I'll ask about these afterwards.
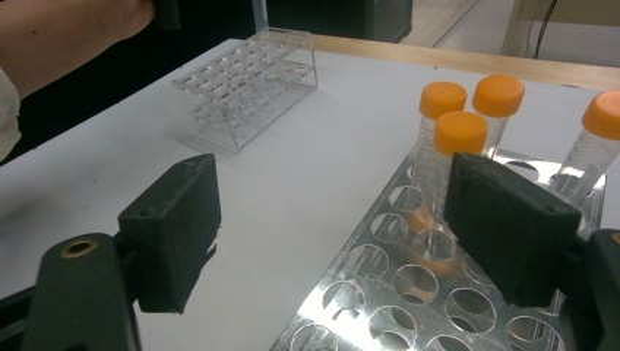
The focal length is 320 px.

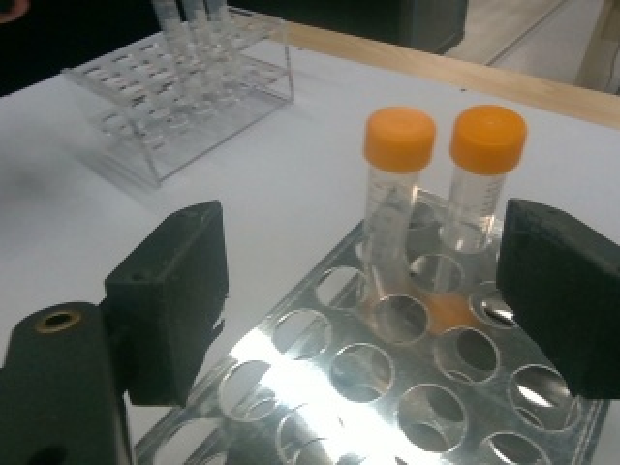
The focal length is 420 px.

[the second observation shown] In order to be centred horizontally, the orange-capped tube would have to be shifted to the left.
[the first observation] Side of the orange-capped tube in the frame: right.
